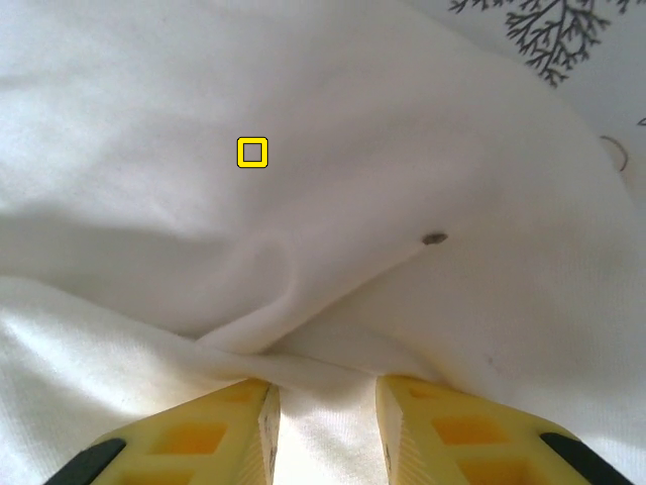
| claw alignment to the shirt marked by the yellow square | left 0.016 m, up 0.054 m |
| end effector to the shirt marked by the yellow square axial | 0.012 m |
